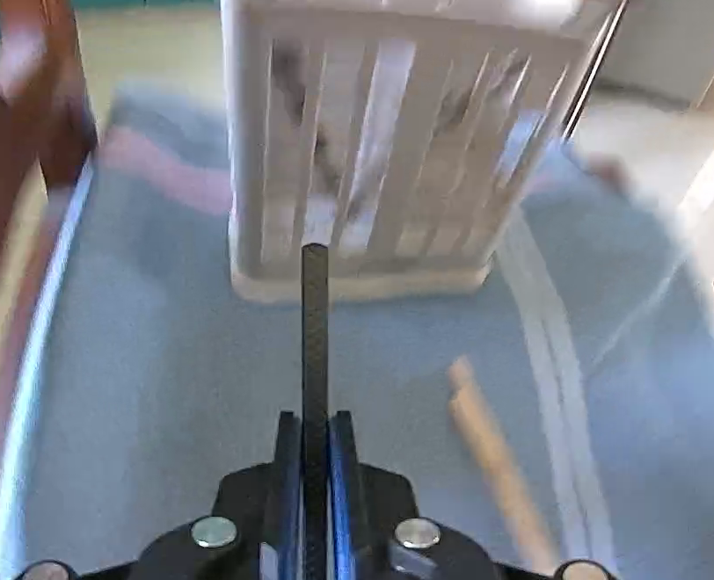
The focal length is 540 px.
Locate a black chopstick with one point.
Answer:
(313, 335)

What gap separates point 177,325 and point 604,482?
215 mm

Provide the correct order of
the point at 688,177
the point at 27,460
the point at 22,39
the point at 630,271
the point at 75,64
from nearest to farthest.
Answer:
the point at 27,460, the point at 22,39, the point at 75,64, the point at 630,271, the point at 688,177

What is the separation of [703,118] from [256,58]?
2.251 meters

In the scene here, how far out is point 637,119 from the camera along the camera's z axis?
154.7 cm

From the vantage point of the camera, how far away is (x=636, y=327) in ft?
0.913

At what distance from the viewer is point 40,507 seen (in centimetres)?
15.8

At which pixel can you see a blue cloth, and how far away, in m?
(158, 396), 0.216 m

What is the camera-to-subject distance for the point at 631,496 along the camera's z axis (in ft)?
0.725

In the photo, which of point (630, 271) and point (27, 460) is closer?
point (27, 460)

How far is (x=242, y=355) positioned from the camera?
24.0 centimetres

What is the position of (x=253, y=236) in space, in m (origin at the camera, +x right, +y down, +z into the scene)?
(-0.044, -0.023, 0.228)

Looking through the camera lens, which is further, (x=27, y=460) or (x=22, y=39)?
(x=22, y=39)

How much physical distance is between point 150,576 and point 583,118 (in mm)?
1628

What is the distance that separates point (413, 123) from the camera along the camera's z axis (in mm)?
194

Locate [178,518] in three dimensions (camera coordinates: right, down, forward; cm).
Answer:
(-6.7, 8.8, 18.6)

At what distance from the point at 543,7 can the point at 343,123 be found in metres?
0.113

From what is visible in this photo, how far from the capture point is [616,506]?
218 mm

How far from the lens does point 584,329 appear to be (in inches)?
10.85

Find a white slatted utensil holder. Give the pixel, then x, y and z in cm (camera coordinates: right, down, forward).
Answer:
(387, 141), at (1.2, -5.6, 19.9)
